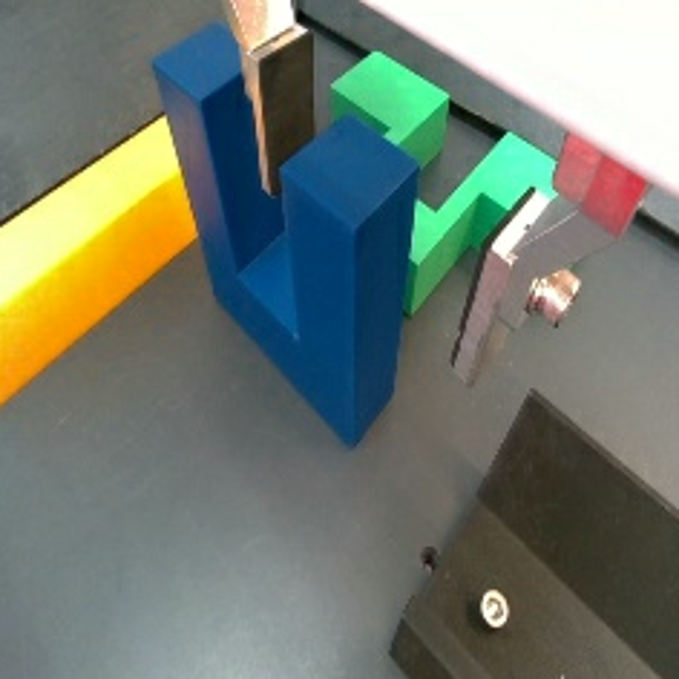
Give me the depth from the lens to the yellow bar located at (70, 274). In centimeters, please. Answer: The yellow bar located at (70, 274) has a depth from the camera of 21.2 cm.
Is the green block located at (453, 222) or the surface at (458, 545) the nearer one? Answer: Measured from the camera, the closer of the green block located at (453, 222) and the surface at (458, 545) is the surface at (458, 545).
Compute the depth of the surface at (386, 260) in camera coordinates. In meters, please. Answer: The camera sees the surface at (386, 260) at a depth of 0.142 m.
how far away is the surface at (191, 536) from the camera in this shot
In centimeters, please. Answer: Seen from the camera, the surface at (191, 536) lies at a depth of 18.4 cm.
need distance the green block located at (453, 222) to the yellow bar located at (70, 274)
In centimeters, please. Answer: Going straight from the green block located at (453, 222) to the yellow bar located at (70, 274) covers 18.5 cm.
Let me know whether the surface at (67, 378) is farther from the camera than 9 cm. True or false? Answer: True
